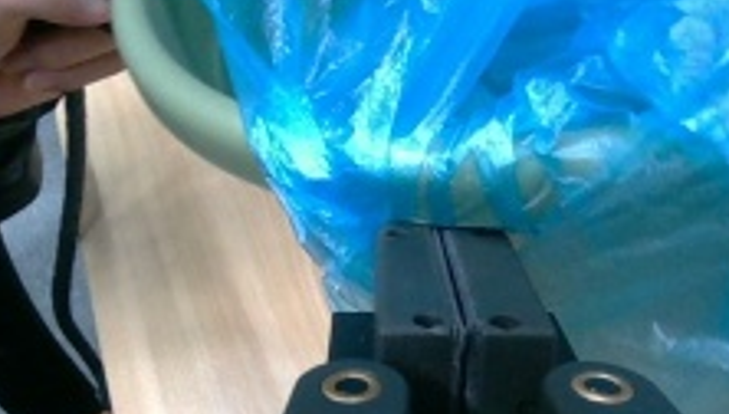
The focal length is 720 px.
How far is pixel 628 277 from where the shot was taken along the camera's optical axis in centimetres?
12.3

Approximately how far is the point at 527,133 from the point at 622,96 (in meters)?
0.021

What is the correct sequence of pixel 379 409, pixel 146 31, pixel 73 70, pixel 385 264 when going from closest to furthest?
pixel 379 409
pixel 385 264
pixel 146 31
pixel 73 70

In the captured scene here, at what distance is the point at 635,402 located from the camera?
0.222ft

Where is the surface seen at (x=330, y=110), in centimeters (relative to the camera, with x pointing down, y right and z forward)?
(-1.7, -0.6, 12.7)

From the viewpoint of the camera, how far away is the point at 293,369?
12.67 inches

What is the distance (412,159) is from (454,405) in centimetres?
4.3

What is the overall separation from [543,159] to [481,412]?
4.0 cm

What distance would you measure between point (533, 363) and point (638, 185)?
3.9 cm

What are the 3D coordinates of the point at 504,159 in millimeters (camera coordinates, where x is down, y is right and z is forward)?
(-7, 20, 105)

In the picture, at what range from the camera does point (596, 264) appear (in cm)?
12.1

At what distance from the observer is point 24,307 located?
505 mm

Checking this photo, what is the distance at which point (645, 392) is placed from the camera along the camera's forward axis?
6.9 cm

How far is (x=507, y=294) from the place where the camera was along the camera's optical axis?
8.6cm

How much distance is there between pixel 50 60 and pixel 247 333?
150 millimetres

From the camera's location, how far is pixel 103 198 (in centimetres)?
45.7

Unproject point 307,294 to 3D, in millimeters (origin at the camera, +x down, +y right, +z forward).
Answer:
(43, -28, 347)

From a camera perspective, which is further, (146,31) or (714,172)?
(146,31)

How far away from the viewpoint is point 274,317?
34.6 cm

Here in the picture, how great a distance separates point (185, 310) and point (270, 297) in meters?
0.050

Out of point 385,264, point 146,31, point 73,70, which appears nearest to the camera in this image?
point 385,264

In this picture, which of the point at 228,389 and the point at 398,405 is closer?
the point at 398,405

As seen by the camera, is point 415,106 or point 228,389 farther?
point 228,389
